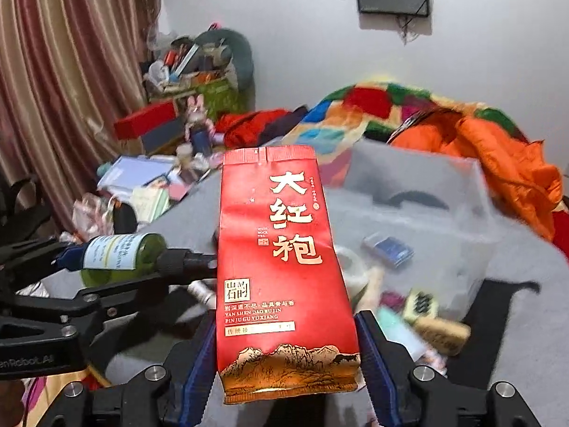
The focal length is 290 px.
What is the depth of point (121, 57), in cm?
141.2
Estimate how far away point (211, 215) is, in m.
0.36
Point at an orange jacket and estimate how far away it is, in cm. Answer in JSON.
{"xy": [517, 172], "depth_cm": 38.7}
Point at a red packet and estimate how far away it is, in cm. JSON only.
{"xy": [285, 324], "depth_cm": 10.7}
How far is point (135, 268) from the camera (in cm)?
14.6
